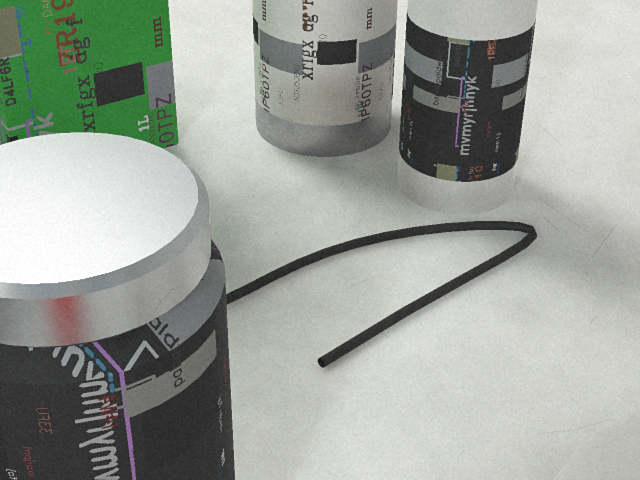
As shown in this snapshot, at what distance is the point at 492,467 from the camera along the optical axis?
0.316 metres

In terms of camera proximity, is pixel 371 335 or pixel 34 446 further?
pixel 371 335

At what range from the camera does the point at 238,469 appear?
1.033 ft

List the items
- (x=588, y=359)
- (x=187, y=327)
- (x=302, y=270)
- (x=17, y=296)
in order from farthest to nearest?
1. (x=302, y=270)
2. (x=588, y=359)
3. (x=187, y=327)
4. (x=17, y=296)

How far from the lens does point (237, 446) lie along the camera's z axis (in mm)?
322

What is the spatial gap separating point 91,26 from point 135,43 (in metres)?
0.021

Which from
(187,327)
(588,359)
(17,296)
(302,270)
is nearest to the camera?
(17,296)

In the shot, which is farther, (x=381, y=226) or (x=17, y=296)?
(x=381, y=226)

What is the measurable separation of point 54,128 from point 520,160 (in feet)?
0.627

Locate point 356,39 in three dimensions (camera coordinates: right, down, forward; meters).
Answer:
(0.014, -0.079, 0.432)

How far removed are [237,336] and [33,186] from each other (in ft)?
0.497

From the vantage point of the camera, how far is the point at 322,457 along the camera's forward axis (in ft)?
1.047

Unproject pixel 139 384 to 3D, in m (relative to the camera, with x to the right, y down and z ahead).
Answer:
(-0.035, 0.028, 0.210)

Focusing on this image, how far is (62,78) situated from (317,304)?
136mm

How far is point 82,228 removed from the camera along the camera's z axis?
209 millimetres

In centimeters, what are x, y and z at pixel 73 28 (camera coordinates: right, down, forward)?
(-9.3, -8.0, 41.3)

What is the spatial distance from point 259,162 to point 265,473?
17.4 cm

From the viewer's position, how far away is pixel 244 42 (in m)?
0.553

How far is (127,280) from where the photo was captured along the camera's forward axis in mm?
199

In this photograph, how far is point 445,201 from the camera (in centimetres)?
42.3

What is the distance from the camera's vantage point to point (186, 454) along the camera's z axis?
0.751ft

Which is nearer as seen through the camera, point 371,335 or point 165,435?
point 165,435

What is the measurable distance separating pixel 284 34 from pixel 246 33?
0.435 ft
